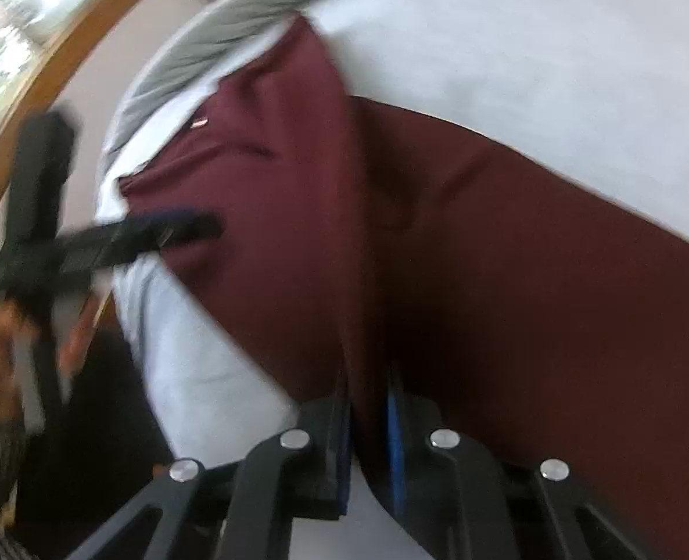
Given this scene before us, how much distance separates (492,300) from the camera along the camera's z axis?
0.541 feet

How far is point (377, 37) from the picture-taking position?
13.22 inches

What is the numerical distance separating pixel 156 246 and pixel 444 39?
301 millimetres

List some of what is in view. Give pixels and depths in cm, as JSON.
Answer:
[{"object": "pants", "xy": [482, 282], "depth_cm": 17.0}]

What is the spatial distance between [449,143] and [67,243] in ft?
0.766

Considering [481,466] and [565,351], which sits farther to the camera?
[565,351]

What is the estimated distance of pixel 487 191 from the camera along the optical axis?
186mm

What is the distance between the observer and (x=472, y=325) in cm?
16.5

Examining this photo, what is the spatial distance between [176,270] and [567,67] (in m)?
0.351

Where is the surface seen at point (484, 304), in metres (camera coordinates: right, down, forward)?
(0.068, 0.012, 0.166)

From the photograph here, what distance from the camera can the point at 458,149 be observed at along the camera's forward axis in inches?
8.08

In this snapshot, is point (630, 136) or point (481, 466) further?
point (630, 136)

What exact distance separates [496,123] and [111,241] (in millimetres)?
240

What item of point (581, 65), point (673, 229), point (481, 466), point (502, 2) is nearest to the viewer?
point (481, 466)

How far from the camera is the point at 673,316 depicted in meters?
0.116

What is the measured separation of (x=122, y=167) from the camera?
62.3 centimetres

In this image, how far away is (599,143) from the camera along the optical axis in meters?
0.156

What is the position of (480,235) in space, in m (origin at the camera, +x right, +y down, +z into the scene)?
(0.071, -0.024, 0.179)
